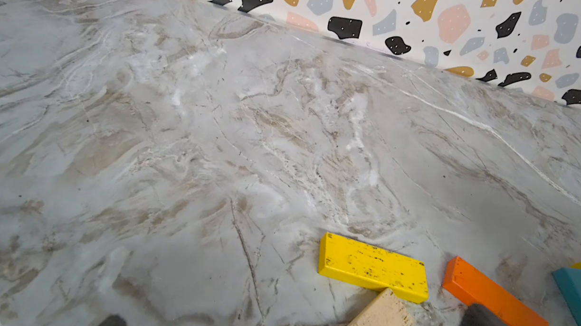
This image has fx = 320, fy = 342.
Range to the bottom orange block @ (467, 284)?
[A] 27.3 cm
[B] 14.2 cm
[A]
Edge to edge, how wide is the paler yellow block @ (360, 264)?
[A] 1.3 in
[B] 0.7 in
[A]
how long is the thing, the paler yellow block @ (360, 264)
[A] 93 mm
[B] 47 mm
[A]
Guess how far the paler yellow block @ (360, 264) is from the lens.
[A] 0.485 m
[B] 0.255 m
[B]
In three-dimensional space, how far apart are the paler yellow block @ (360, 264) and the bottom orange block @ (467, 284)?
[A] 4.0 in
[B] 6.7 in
[A]
